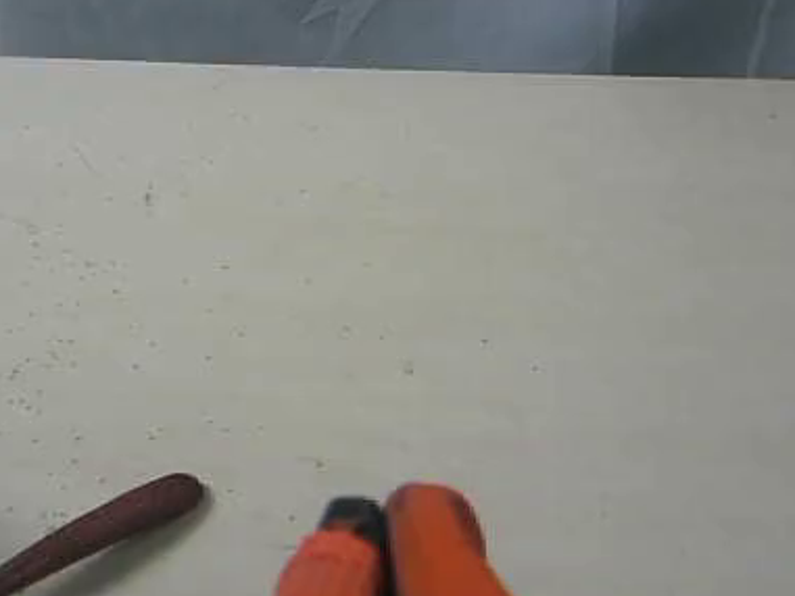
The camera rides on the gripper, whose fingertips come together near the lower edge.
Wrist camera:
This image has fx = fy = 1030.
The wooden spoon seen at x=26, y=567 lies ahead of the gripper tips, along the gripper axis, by 0.169 metres.
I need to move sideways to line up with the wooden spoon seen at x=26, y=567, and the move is 0.107 metres to the left.
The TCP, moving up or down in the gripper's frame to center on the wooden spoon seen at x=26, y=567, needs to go 0.114 metres down.
